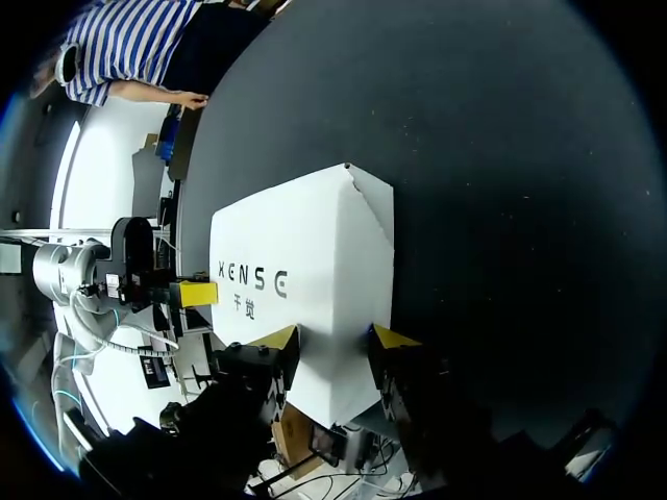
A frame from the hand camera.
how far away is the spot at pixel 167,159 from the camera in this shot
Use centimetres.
Roughly 165 cm.
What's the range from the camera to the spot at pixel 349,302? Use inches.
Its depth is about 4 in.
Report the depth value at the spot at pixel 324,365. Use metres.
The camera is 0.10 m from the spot at pixel 324,365.
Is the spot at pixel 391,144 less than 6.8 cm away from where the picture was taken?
no
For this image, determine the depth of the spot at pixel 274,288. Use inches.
5 in.
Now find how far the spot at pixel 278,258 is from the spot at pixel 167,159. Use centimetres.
I'd say 251 cm.
